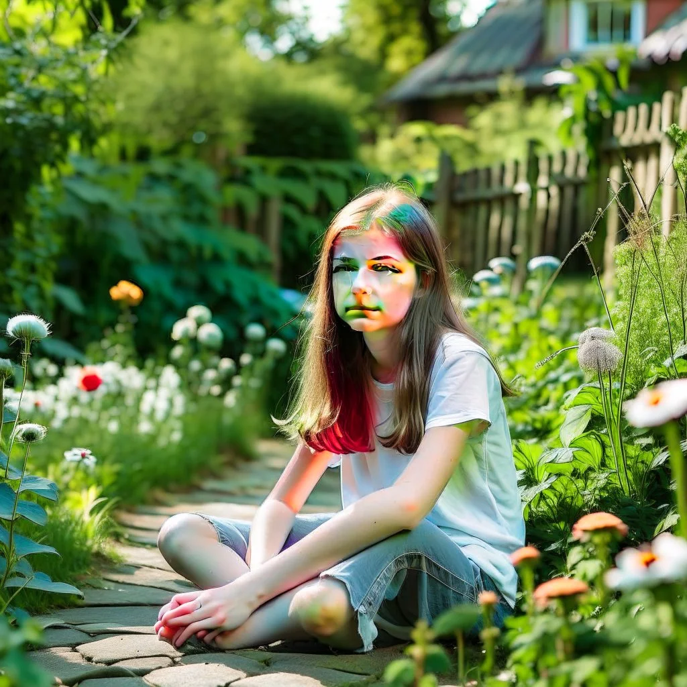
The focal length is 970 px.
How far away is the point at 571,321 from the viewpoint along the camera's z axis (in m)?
4.86

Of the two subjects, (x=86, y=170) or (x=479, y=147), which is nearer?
(x=86, y=170)

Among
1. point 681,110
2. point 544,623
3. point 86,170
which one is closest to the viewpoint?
point 544,623

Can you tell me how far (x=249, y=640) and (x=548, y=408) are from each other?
1.59m

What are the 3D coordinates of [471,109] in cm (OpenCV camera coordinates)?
(217, -398, 1653)

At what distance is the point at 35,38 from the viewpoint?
188 inches

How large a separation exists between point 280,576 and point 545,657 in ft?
2.74

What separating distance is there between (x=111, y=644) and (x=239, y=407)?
3.44 metres

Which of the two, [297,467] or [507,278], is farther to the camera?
[507,278]

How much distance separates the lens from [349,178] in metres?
8.35

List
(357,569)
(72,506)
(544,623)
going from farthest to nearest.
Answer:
1. (72,506)
2. (357,569)
3. (544,623)

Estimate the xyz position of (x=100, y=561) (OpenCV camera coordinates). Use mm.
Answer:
(-771, 692, 3090)

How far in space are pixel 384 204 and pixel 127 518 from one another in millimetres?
1924

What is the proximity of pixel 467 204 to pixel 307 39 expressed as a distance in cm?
2461

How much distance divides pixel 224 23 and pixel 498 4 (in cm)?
832

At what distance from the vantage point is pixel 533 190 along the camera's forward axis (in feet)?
17.5

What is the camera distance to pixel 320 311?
8.63ft

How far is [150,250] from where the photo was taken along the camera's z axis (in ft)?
24.0

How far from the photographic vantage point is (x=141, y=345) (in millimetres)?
6945

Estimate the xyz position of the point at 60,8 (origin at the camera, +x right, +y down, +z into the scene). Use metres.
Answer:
(-1.30, -1.53, 4.45)

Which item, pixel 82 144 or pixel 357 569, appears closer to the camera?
pixel 357 569

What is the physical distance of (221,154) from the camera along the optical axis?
8.31 metres

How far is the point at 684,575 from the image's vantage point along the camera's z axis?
3.78ft
